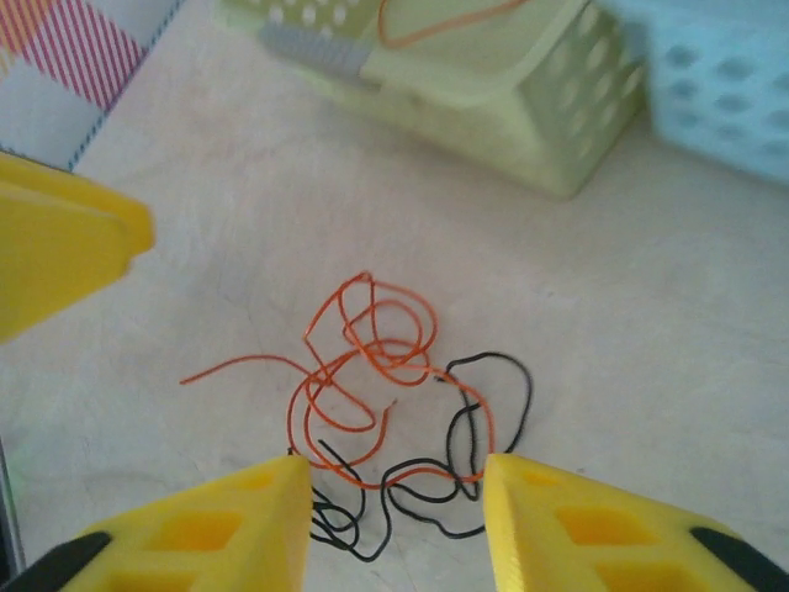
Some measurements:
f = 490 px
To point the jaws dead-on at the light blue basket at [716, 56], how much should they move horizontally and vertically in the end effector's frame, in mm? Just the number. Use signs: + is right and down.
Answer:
[+84, -74]
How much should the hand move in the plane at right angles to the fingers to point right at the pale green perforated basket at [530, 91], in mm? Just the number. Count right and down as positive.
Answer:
[+39, -64]
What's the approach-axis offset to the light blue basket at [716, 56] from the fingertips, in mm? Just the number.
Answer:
74
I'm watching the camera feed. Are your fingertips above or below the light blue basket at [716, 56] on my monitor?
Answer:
below
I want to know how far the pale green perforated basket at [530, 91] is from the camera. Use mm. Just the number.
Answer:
139
